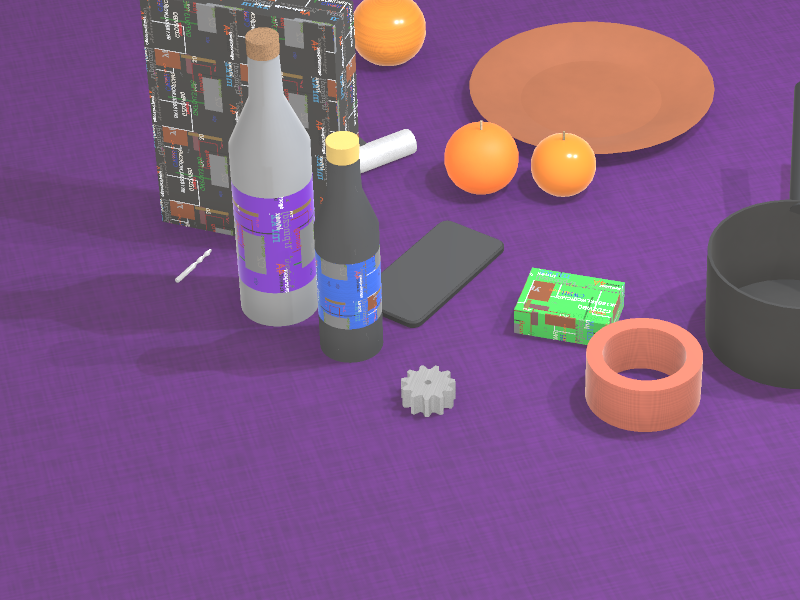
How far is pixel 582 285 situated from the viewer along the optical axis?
2.33 meters

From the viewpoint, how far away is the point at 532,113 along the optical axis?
2.62 m

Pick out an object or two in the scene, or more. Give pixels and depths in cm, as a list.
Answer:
- bottle (347, 259): 222.4 cm
- box (567, 306): 230.9 cm

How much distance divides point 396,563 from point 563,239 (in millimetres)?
490

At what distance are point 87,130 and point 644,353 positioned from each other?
0.70 m

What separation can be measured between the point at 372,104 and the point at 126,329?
45.0cm

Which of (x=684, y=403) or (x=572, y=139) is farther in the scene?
(x=572, y=139)

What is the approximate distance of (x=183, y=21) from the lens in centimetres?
232.2

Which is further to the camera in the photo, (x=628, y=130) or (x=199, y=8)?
(x=628, y=130)

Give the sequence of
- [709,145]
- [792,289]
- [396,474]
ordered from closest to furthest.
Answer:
[396,474], [792,289], [709,145]

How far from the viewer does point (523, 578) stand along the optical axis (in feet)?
6.77

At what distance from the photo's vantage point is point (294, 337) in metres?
2.33

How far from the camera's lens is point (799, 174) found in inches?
92.43

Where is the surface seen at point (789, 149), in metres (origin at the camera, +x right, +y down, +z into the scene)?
(0.407, -0.157, 2.560)

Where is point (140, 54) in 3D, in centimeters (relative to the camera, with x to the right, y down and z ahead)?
(-29.0, -27.5, 274.0)

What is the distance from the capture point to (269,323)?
2.34 m

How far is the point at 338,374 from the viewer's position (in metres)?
2.28

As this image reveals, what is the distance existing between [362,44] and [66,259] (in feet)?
1.46
